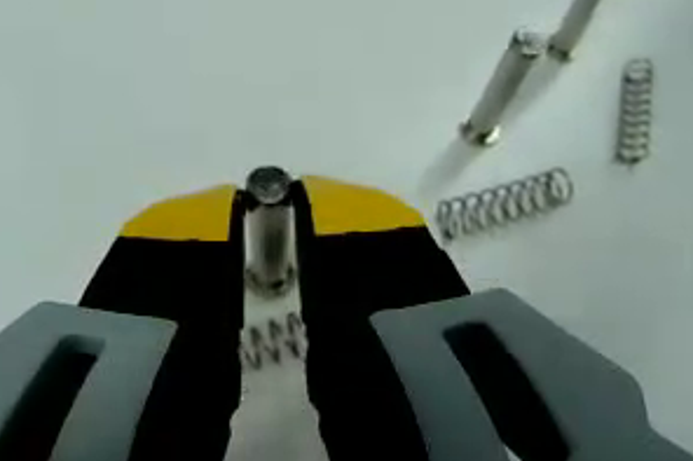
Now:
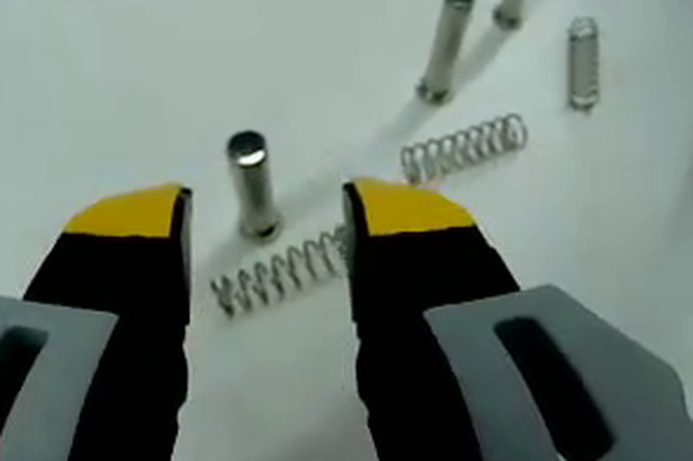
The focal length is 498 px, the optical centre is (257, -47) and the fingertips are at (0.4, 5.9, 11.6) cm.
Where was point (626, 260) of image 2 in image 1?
[652, 328]
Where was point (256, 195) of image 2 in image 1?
[270, 245]
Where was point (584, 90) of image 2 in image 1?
[632, 141]
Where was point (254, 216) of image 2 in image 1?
[266, 267]
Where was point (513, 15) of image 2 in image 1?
[567, 49]
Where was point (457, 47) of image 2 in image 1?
[514, 91]
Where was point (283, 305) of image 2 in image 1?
[293, 364]
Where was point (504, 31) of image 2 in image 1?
[555, 66]
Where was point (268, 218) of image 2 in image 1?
[279, 271]
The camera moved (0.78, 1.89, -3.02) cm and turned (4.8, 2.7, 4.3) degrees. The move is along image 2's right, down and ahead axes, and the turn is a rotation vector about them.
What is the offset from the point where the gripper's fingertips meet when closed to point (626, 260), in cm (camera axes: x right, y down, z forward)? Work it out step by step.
In image 1: (652, 328)
Lens distortion: too large to triangulate
Depth ≈ 12.2 cm
Right of the camera ≈ 14.0 cm
Down from the camera ≈ 11.7 cm
Offset = (right, down, depth) - fingertips = (14.0, 11.7, 12.2) - (0.4, 5.9, 11.6) = (13.6, 5.8, 0.6) cm
Between the fingers? no
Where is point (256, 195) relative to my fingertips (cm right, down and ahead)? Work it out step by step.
In image 1: (270, 245)
Lens distortion: too large to triangulate
Depth ≈ 13.6 cm
Right of the camera ≈ 0.0 cm
Down from the camera ≈ 7.2 cm
Offset = (right, down, depth) - fingertips = (0.0, 7.2, 13.6) - (0.4, 5.9, 11.6) = (-0.4, 1.3, 2.0) cm
Between the fingers? no
